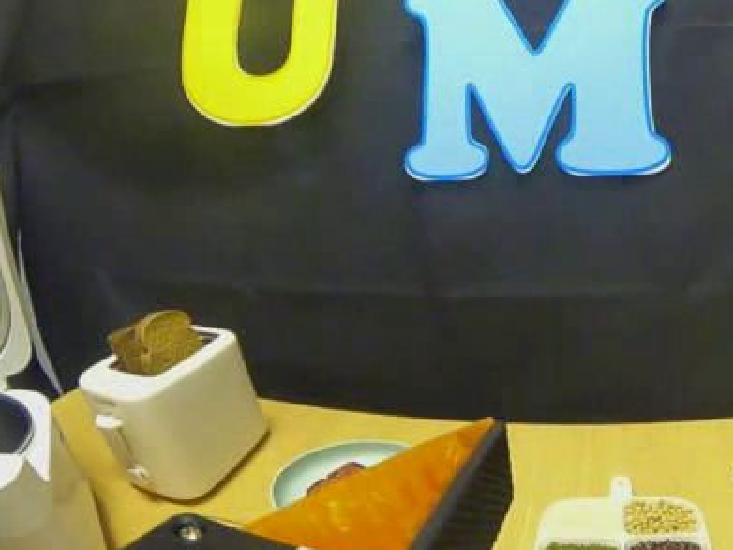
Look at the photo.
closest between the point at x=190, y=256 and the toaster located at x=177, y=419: The toaster located at x=177, y=419.
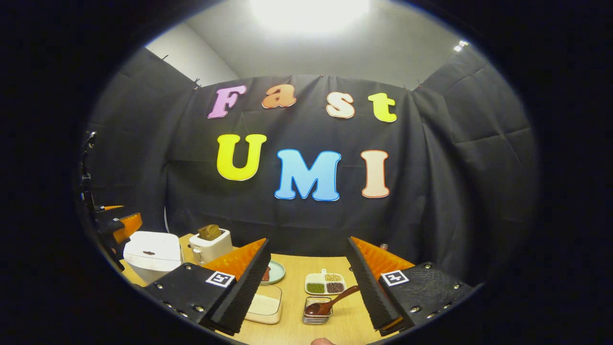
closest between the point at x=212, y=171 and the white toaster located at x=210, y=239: The white toaster located at x=210, y=239.
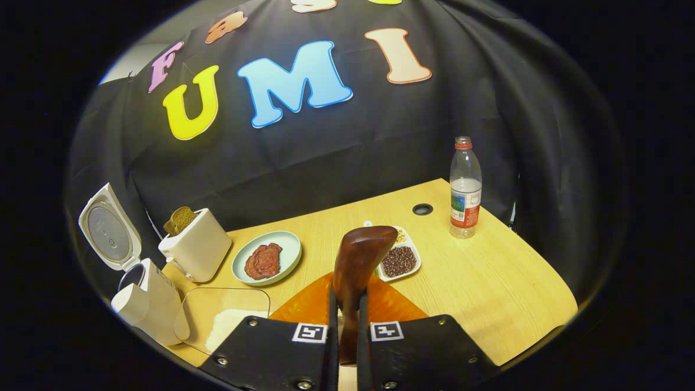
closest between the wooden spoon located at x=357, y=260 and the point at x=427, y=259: The wooden spoon located at x=357, y=260.
